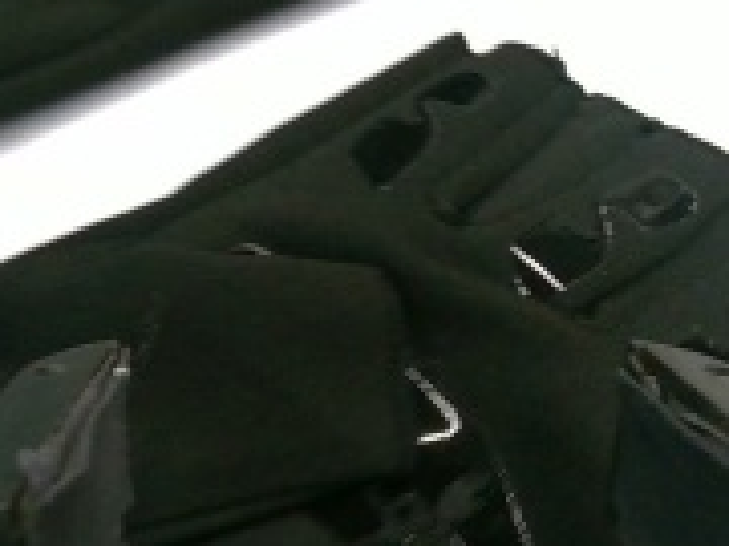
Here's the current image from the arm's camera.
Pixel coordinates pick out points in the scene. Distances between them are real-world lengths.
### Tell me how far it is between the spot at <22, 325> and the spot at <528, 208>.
2.8 inches.

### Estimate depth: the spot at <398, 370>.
4.2 inches.

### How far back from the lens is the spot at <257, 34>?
6.8 inches.

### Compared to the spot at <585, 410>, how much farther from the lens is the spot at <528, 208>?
0.9 inches.

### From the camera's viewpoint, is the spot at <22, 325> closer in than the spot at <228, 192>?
Yes.

